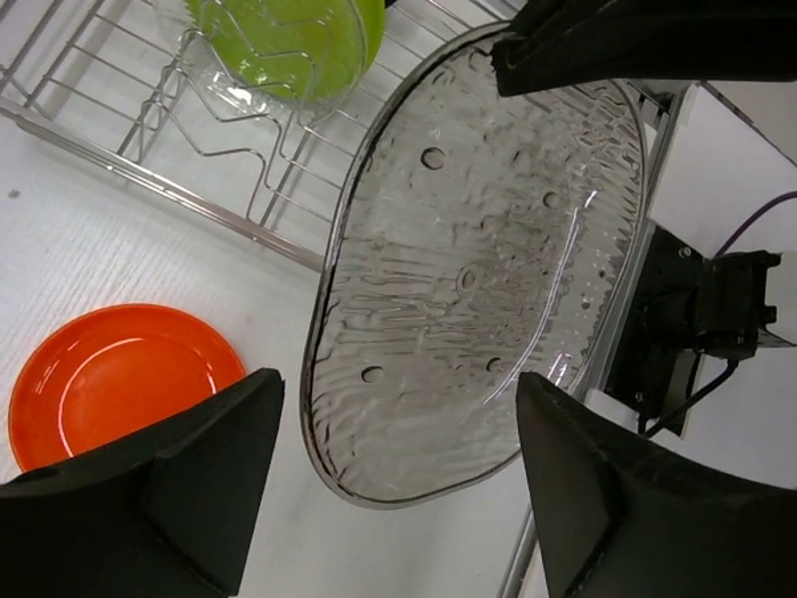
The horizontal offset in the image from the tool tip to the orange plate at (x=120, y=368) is 20 centimeters left.
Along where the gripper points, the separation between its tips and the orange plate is 12 centimeters.
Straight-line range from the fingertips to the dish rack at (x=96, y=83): 38 centimeters.
